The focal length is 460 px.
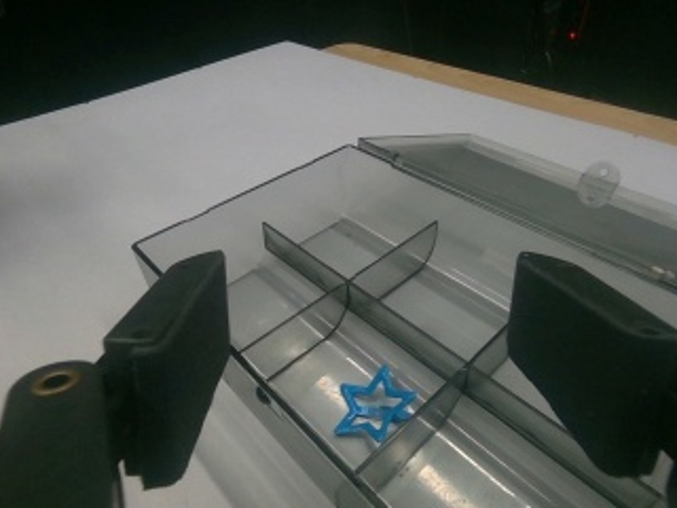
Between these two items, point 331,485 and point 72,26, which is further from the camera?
point 72,26

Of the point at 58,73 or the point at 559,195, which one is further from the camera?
the point at 58,73

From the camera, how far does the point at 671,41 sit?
1604 mm

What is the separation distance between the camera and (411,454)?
0.156m

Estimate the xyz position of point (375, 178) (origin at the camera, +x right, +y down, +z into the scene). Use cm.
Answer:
(1.9, -3.9, 24.3)

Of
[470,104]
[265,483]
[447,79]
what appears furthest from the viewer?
[447,79]

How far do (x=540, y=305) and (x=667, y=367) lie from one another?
23 mm

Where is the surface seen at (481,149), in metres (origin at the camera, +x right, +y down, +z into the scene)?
(0.100, -0.074, 0.327)

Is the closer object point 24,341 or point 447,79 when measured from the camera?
point 24,341

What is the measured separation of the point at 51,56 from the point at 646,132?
0.740m

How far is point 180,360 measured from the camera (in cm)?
6.9

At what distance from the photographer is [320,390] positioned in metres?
0.180

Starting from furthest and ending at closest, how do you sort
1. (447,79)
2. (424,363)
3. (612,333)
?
(447,79) > (424,363) > (612,333)

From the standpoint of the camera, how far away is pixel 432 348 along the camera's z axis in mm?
169

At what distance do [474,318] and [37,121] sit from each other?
41.3 cm

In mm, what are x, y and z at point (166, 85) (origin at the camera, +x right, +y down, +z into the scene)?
(-178, -174, 467)

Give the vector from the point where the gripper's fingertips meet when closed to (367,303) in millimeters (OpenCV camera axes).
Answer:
(8, 14, 79)

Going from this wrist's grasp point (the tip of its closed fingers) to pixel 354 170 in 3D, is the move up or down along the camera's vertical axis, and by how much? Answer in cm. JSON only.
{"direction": "up", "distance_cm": 5.2}

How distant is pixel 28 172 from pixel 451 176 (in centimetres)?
30.3

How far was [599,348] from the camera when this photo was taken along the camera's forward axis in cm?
7.2

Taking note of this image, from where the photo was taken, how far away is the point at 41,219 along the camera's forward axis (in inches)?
11.06

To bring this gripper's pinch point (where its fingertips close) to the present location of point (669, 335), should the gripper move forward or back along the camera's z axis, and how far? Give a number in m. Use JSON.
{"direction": "back", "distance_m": 0.048}

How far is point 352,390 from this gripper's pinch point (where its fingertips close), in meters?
0.079

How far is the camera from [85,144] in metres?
0.362

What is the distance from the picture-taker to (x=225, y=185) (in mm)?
310

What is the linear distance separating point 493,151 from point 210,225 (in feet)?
0.697

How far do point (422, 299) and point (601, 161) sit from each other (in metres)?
0.162
